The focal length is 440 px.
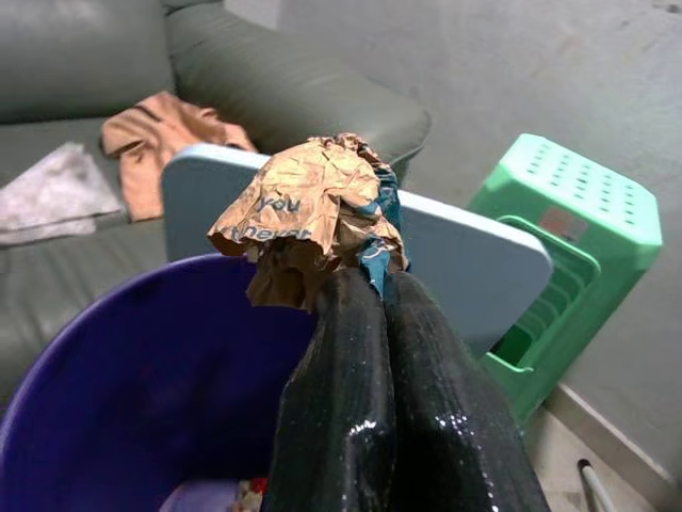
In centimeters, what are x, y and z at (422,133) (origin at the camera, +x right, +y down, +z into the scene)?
(13.6, -21.3, 75.4)

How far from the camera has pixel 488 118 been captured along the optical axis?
99.0 cm

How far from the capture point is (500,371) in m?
0.76

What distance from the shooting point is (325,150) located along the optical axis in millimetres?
149

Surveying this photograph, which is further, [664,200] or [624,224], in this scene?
[664,200]

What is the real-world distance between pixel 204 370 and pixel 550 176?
572mm

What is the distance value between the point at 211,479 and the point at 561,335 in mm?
554

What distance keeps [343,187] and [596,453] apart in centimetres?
121.5

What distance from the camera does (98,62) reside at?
2.549 feet

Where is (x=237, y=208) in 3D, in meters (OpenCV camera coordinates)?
(-0.029, -0.013, 0.119)

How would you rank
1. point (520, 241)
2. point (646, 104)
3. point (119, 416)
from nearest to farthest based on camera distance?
point (119, 416), point (520, 241), point (646, 104)

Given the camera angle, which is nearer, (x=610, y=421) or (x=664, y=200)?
(x=664, y=200)

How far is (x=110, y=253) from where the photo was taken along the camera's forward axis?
521 millimetres

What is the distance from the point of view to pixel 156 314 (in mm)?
329

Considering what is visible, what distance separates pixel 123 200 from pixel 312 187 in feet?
1.93

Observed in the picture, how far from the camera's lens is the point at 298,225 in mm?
106

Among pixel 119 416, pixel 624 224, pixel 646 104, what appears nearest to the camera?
pixel 119 416

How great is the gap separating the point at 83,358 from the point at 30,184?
16.56 inches

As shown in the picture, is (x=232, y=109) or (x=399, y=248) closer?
(x=399, y=248)

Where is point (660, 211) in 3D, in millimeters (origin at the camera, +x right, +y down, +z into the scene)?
(607, -85, 827)

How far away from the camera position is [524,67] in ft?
2.99

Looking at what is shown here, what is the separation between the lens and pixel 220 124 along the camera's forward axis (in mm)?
746

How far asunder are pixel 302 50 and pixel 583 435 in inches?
43.30
